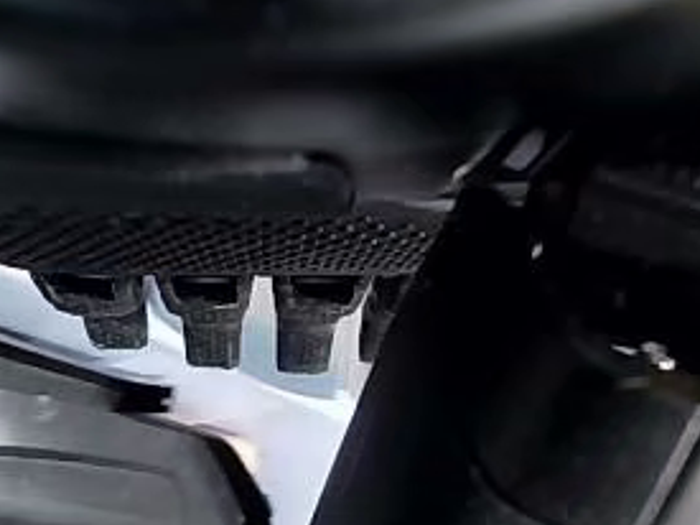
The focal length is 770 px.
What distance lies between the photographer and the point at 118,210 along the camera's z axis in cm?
7.1

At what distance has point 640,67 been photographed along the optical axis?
0.060 m

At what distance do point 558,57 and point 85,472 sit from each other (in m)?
0.335

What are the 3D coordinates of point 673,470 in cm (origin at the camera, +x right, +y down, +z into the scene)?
(2.6, 1.7, 6.2)

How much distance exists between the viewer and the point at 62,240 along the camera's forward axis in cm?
8.8

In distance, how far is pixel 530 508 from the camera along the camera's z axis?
65mm

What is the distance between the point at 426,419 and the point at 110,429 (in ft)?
1.049

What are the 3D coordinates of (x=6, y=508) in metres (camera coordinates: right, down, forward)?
(-0.149, 0.105, 0.311)

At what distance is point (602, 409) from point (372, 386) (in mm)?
23

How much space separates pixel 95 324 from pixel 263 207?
72mm

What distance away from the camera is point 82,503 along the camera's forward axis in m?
0.339

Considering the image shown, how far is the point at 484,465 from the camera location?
66mm

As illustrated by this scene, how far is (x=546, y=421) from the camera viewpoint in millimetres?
64

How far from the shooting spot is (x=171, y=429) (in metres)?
0.390

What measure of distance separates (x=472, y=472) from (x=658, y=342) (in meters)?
0.018

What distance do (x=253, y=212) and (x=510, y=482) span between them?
1.35 inches

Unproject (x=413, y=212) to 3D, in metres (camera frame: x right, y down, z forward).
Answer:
(0.006, -0.004, 0.076)

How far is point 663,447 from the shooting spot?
0.062m
